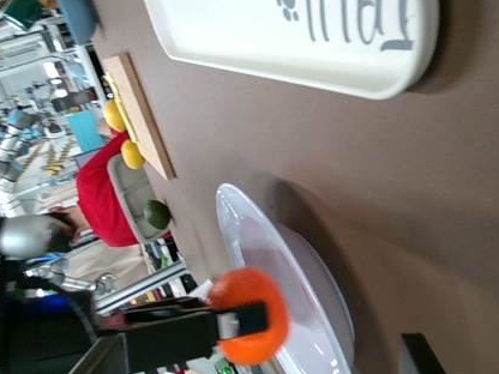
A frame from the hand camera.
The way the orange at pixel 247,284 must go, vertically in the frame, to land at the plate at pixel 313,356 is down.
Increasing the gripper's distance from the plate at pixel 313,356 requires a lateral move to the left.
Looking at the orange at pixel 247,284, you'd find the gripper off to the right in this shot.
